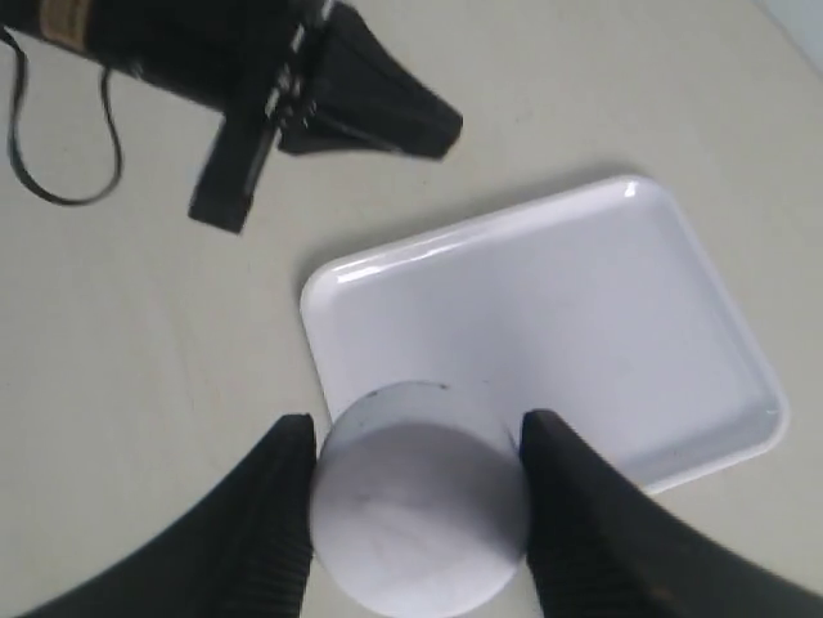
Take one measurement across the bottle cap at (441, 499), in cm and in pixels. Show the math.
Physical size ≈ 3.4 cm
Opposite edges: (311, 499), (526, 499)
Size in pixels = 526 − 311 = 215 px
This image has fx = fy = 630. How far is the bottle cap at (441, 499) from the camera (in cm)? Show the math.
Depth = focal length × physical size ÷ size in pixels = 630 × 3.4 ÷ 215 = 10.0 cm
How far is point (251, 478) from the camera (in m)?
0.09
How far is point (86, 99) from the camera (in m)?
0.45
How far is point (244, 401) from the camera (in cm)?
37.8
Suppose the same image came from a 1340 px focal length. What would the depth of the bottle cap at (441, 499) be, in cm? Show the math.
Depth = focal length × physical size ÷ size in pixels = 1340 × 3.4 ÷ 215 = 21.2 cm
